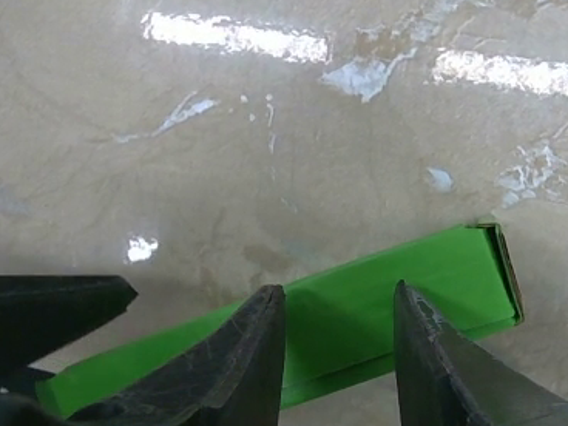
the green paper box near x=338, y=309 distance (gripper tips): 5 millimetres.
